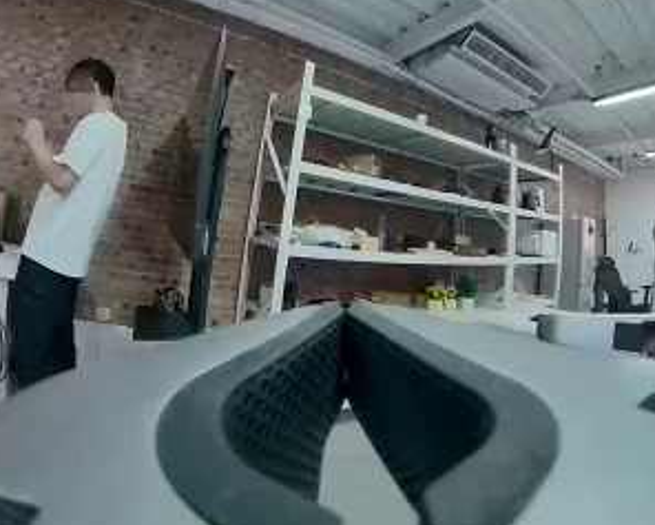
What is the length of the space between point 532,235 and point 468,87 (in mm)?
1558

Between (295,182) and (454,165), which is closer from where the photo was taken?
(295,182)

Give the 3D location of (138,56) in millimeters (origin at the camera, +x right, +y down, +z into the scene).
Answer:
(-1222, -1194, 1644)

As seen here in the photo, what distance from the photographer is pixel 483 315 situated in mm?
2421

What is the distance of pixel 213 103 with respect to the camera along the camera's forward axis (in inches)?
32.65

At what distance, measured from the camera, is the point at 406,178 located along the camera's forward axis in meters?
2.767

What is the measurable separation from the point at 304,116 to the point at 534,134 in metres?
3.279

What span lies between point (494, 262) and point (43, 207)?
2728mm

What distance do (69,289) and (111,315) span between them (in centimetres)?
74.4

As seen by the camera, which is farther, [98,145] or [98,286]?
[98,286]

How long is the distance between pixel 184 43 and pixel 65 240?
1.489 metres

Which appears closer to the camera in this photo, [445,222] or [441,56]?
[441,56]

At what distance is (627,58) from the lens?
2.013 metres

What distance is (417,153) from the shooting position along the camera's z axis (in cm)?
270.7

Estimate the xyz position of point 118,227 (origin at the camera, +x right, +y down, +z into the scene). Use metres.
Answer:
(-1.225, -0.142, 1.814)

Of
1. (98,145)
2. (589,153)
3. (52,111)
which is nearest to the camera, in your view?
(98,145)

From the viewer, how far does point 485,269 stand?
132.40 inches

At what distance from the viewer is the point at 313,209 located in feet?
7.858

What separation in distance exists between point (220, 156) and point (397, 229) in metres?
1.802

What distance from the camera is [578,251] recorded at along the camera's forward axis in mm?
3511

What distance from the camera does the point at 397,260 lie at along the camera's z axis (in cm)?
196.5

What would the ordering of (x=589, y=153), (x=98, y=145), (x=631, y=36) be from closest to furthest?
(x=98, y=145)
(x=631, y=36)
(x=589, y=153)

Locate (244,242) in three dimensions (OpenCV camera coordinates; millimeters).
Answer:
(-538, -116, 2179)
